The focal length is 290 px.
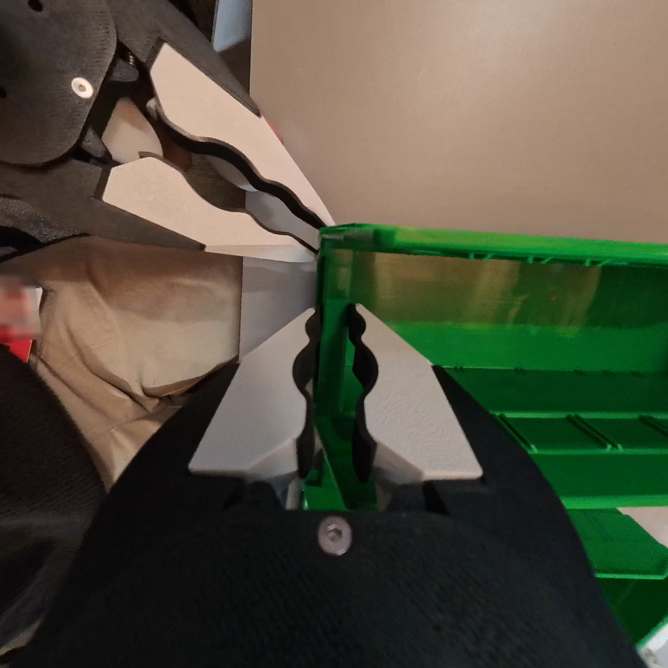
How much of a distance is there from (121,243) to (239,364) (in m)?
0.334

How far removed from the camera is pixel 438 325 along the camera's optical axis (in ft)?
0.698

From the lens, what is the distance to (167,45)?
0.114 metres

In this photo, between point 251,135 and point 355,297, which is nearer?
point 251,135

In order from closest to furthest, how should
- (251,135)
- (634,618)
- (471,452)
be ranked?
(471,452)
(251,135)
(634,618)

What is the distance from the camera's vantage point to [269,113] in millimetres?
183

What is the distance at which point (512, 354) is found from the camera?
225 millimetres

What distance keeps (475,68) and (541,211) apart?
10.2 cm

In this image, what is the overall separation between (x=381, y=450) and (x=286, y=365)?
40 millimetres

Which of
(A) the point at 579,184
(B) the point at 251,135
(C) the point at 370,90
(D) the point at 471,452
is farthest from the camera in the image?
(A) the point at 579,184

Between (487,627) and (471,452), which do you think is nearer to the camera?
(487,627)

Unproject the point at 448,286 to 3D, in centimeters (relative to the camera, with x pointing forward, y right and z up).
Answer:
(20.4, 8.0, 3.3)

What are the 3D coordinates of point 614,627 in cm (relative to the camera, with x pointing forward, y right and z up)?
(4.3, 4.2, -4.4)

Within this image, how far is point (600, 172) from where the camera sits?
0.199 m

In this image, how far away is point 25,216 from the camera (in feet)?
2.103

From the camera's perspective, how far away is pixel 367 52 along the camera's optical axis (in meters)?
0.173

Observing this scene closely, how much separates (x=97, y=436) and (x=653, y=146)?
22.16 inches

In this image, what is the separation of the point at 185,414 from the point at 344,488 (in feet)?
0.226

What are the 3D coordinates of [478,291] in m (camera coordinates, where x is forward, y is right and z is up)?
(0.207, 0.103, 0.030)

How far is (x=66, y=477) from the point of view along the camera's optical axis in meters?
0.297

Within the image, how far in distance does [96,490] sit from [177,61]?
0.397 m

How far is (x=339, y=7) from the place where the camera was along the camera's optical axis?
0.165m
